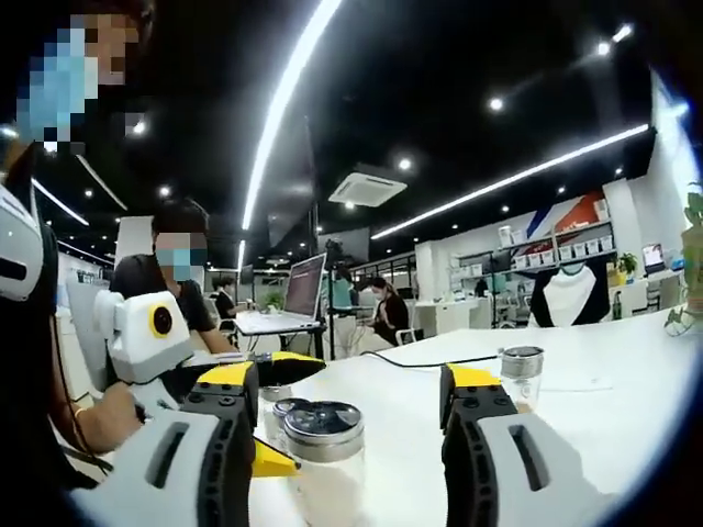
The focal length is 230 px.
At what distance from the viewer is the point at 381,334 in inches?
89.67

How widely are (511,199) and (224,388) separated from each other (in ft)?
18.818

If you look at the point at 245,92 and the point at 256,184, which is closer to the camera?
the point at 245,92

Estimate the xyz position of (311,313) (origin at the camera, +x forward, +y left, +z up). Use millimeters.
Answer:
(768, 126, -170)

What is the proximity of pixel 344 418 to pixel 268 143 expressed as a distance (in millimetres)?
2536

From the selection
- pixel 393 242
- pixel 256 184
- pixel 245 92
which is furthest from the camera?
pixel 393 242

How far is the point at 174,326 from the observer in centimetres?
14.4

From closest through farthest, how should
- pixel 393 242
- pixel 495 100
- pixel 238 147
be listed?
pixel 495 100, pixel 238 147, pixel 393 242

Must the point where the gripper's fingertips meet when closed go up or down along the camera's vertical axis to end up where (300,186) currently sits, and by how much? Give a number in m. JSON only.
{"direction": "up", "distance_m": 0.328}

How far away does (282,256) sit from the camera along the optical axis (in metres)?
5.587

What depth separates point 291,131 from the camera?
90.26 inches

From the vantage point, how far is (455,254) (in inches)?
217.53

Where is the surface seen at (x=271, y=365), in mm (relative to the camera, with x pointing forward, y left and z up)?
(177, 66, -87)

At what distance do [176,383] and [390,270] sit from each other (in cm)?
611.6

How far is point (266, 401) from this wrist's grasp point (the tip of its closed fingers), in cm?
21.6

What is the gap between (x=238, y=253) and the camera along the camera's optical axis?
552.0 cm

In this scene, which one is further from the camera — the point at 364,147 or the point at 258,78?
the point at 364,147

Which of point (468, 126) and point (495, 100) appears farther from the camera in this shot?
point (468, 126)

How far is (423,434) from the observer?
247mm

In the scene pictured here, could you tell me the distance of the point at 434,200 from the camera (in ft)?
14.176

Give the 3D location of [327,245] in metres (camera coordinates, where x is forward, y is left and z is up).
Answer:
(2.137, 0.192, 0.166)

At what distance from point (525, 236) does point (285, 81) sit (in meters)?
5.228

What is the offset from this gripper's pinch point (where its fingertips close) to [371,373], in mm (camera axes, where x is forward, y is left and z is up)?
(422, -49, -231)

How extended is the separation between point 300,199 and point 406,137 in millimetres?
2403

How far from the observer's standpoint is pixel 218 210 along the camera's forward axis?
13.344 ft

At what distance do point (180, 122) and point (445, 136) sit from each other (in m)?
3.252

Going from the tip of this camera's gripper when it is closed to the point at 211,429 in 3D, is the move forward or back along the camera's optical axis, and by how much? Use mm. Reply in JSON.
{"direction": "back", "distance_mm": 79}
